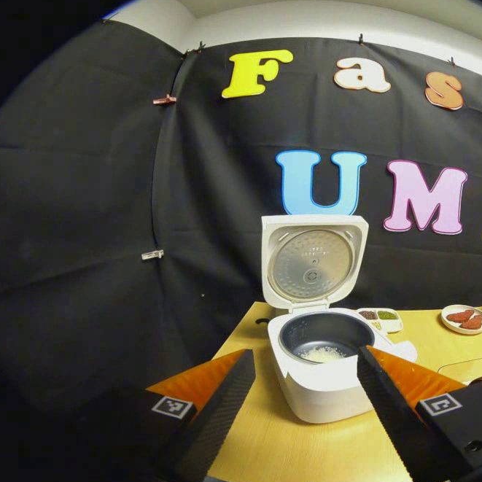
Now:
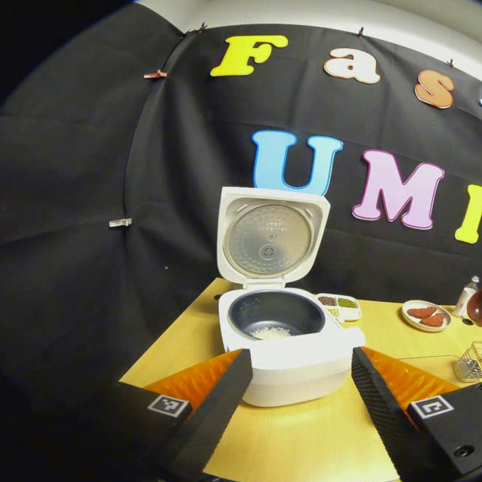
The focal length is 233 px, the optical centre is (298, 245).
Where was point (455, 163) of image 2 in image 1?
[475, 164]
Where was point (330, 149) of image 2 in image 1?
[355, 164]
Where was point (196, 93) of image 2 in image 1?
[210, 117]
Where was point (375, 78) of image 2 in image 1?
[386, 86]
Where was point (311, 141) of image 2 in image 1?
[335, 157]
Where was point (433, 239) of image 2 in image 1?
[464, 242]
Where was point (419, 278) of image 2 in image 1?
[455, 283]
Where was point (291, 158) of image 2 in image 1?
[317, 177]
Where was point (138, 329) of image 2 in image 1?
[178, 355]
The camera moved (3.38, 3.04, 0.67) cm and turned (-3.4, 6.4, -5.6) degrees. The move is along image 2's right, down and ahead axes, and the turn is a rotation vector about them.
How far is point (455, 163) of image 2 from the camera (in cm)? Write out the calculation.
Same point in image 1: (475, 164)
Lens distortion: too large to triangulate
Depth by eye ≈ 75.2 cm
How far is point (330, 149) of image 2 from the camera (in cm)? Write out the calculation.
Same point in image 1: (355, 164)
Lens distortion: too large to triangulate
Depth by eye ≈ 76.9 cm
